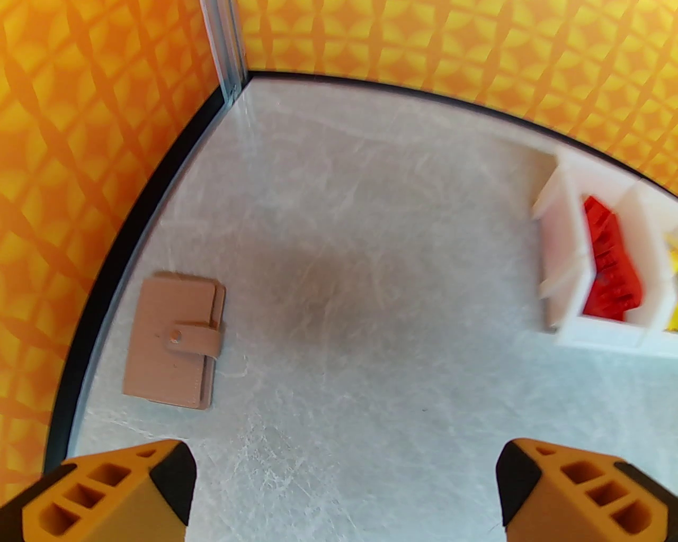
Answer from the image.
Query: How far does the TCP still need to travel forward to reach the level of the bins near <599, 334>?
(A) 190 mm (B) 117 mm (C) 500 mm (D) 308 mm
Result: B
Query: Does reaching the bins near <599, 334> mean moving the hand left or right?
(A) left (B) right
Result: B
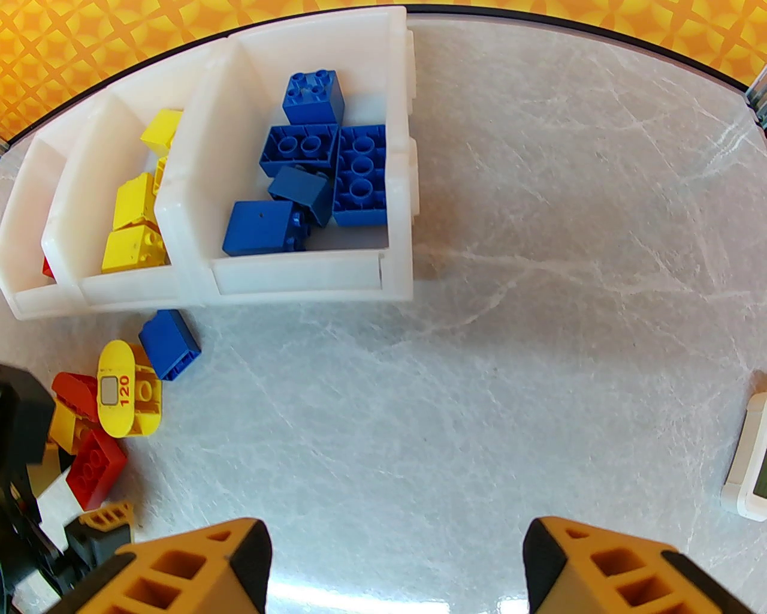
Query: How far does the TCP still need to travel forward to reach the level of the blue brick?
(A) 141 mm (B) 301 mm
Result: A
Query: Does reaching the blue brick mean moving the hand left or right?
(A) right (B) left
Result: B
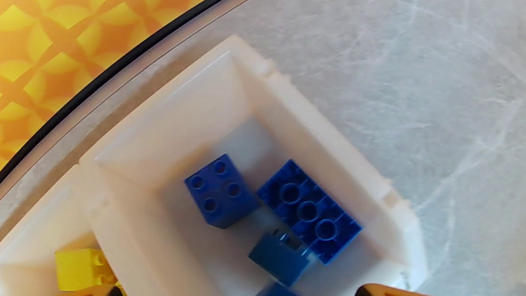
Query: How far does the TCP still need to travel forward to reach the level of the containers near <156, 154>?
(A) 221 mm (B) 113 mm
Result: B
Query: Does reaching the blue oblong brick near <309, 211> mean moving the hand left or right?
(A) left (B) right
Result: B
